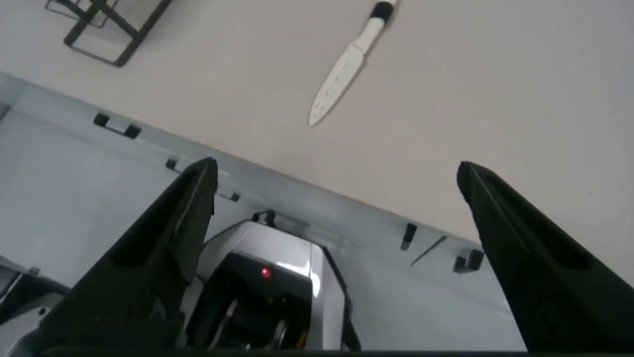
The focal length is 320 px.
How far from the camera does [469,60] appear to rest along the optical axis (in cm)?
36.2

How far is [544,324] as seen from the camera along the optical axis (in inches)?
3.03

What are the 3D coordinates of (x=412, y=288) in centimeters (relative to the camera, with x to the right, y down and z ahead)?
(30.3, 34.7, 100.2)

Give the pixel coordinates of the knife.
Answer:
(350, 64)

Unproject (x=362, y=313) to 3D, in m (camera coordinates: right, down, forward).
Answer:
(0.144, 0.419, 0.984)

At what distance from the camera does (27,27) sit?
531 millimetres

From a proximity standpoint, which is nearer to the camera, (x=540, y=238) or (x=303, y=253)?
(x=540, y=238)

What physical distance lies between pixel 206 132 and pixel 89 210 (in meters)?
1.249

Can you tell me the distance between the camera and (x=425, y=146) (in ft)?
1.107

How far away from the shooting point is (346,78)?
14.83 inches

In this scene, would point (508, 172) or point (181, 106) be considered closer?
point (508, 172)

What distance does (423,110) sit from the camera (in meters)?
0.351

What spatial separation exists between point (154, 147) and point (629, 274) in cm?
68.7

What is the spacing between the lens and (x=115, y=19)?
16.53 inches

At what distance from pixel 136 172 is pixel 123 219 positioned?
0.641 feet

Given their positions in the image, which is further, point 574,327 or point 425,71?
point 425,71

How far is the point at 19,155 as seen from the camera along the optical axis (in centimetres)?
148.6

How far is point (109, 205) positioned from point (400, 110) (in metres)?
1.345
